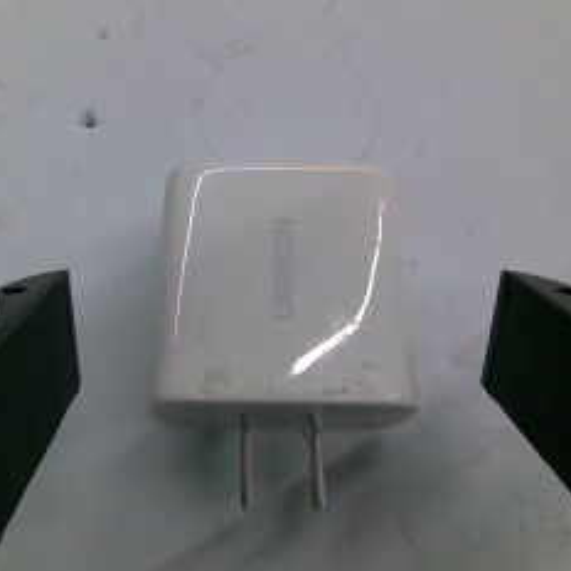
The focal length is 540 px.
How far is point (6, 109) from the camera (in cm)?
14.7
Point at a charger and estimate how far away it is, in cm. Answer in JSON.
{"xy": [286, 350], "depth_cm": 8.9}
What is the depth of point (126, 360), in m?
0.118
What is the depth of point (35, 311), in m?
0.082
